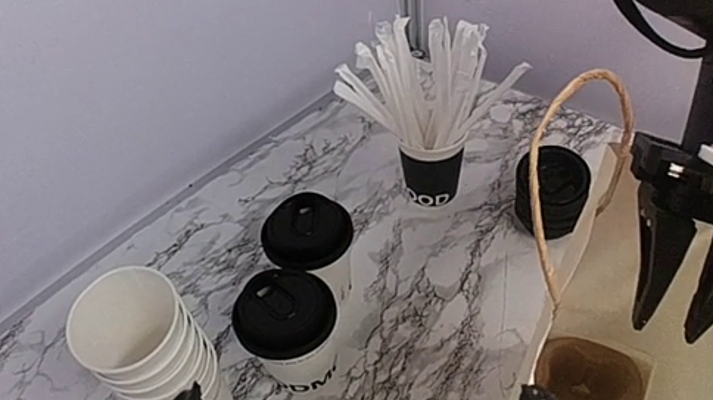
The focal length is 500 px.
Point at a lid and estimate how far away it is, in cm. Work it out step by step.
Position in the image: (283, 309)
Endpoints: (233, 314), (336, 314)
Apparent size = 336 − 233 = 103 px
Physical size ≈ 8.5 cm
Distance from the camera = focal length × physical size ÷ apparent size = 500 × 8.5 ÷ 103 = 41.3 cm
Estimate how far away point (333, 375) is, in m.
0.462
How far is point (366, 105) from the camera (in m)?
0.531
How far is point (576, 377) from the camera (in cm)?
38.3
